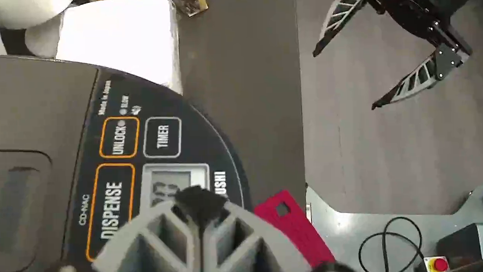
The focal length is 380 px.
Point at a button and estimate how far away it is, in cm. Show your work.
Position in the image: (161, 141)
Opposite edges: (162, 116), (162, 158)
Size in the image = 158 − 116 = 42 px
Real size ≈ 2.1 cm
Distance = focal length × real size ÷ size in the image = 380 × 2.1 ÷ 42 = 19.0 cm
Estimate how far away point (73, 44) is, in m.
0.541
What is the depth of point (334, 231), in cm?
119.9
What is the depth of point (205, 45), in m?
0.631
